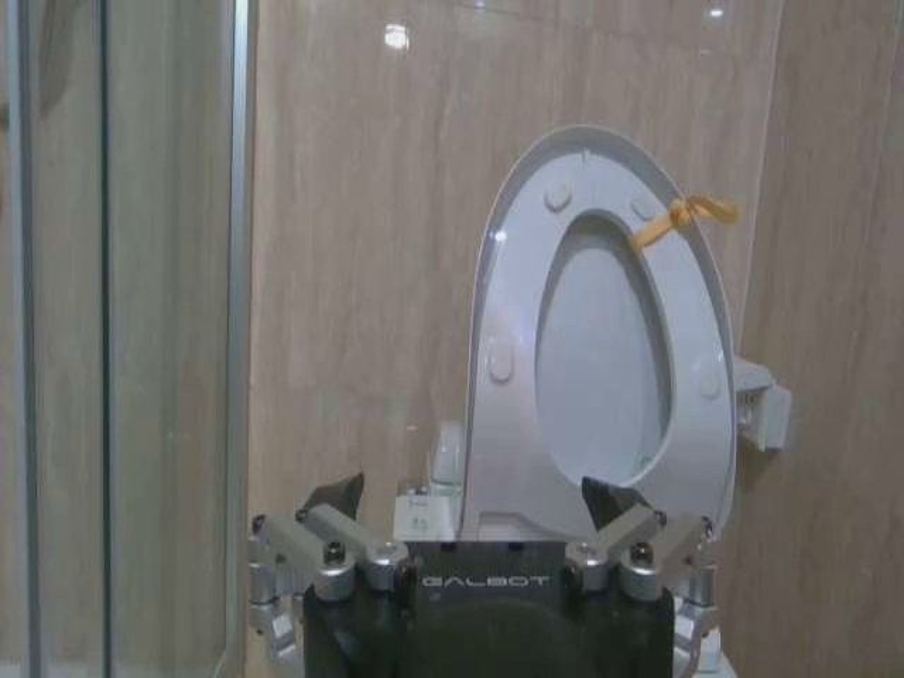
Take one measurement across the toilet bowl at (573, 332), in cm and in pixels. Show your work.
Actual size ~ 35.6 cm
Opposite edges: (472, 332), (729, 332)
Size in the image = 729 - 472 = 257 px
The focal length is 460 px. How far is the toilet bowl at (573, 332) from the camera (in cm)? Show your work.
Depth = focal length * actual size / size in the image = 460 * 35.6 / 257 = 63.7 cm
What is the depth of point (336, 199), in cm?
88.7
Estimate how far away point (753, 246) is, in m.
0.977
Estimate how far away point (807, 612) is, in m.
0.824
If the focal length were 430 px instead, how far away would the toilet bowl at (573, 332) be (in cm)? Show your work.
Depth = focal length * actual size / size in the image = 430 * 35.6 / 257 = 59.6 cm
